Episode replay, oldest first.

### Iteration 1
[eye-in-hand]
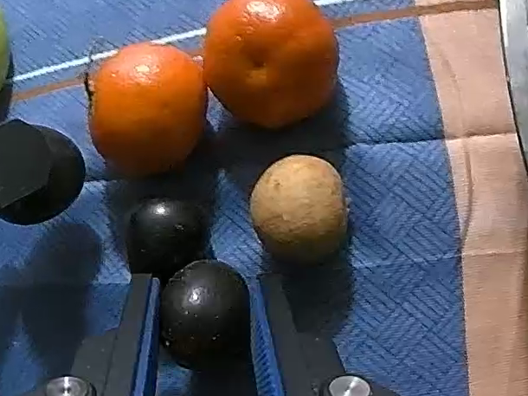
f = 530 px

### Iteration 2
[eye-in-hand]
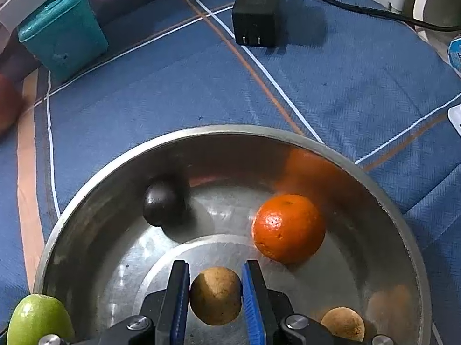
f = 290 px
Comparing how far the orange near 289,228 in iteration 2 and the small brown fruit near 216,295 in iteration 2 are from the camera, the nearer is the small brown fruit.
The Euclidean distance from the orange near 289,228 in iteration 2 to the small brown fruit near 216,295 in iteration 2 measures 49 millimetres.
